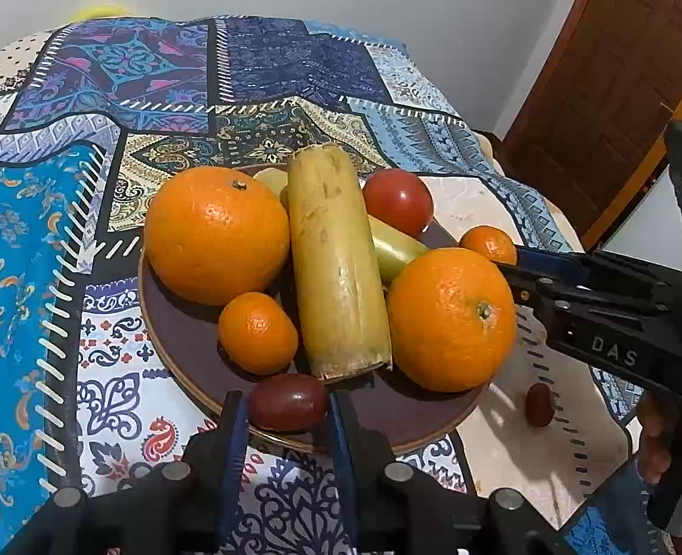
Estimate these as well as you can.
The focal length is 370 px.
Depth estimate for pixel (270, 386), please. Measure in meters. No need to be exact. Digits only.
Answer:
0.12
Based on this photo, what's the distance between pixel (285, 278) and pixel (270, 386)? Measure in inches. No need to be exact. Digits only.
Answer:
2
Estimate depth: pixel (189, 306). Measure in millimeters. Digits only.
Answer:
155
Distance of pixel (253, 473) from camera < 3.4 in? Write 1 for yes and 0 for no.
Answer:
0
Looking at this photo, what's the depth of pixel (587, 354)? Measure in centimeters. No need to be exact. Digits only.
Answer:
11
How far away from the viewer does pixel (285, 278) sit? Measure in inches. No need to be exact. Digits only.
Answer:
7
